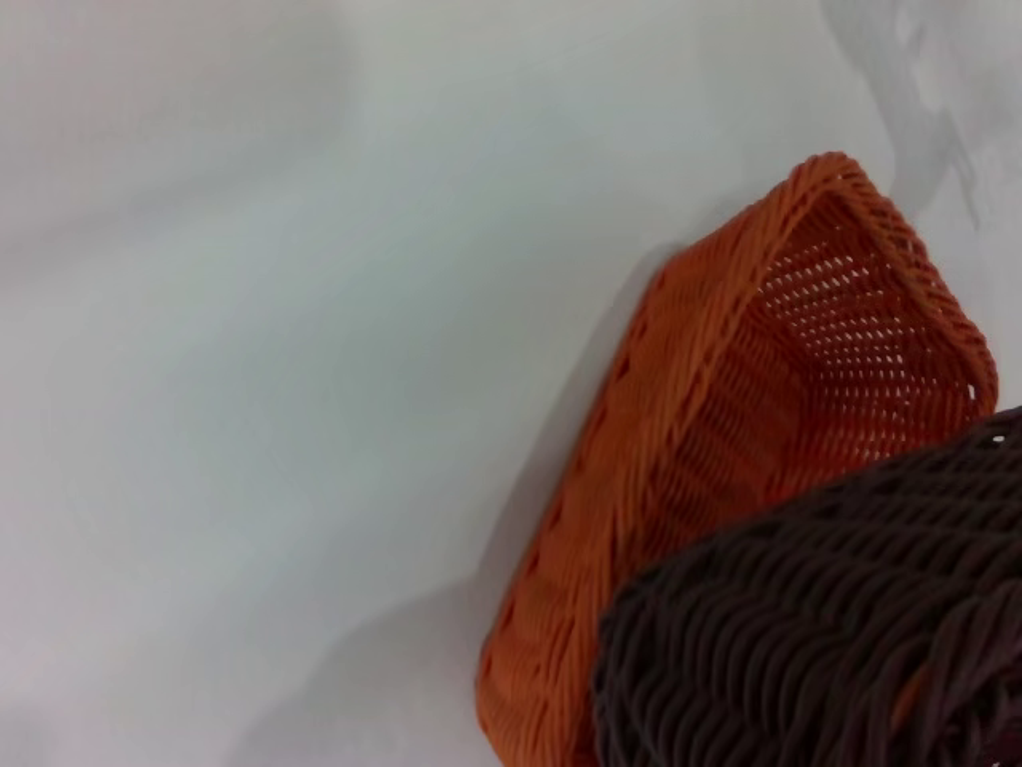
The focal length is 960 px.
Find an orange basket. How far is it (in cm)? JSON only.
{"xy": [751, 416], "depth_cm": 49.0}
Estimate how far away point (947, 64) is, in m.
0.602
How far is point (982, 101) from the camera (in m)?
0.631
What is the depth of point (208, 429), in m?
0.326
